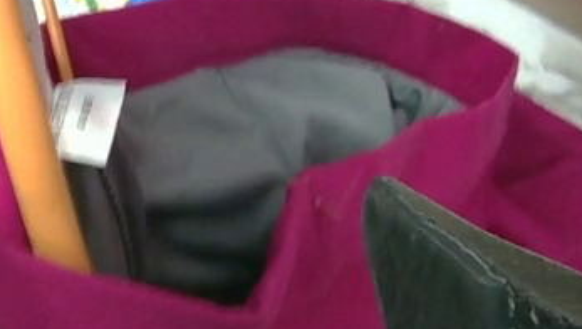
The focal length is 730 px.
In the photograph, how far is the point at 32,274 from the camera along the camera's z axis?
14.5 cm

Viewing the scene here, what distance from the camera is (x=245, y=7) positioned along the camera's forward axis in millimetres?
322

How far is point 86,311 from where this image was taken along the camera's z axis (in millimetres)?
149

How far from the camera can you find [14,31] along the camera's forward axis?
13.9cm

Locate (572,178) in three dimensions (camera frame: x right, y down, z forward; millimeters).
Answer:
(145, 6, 409)

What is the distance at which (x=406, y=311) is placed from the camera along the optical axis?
0.419 feet

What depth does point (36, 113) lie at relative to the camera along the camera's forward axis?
14.4cm

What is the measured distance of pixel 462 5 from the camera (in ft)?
1.568

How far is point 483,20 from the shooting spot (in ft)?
1.549

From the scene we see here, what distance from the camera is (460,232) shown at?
11.5 cm
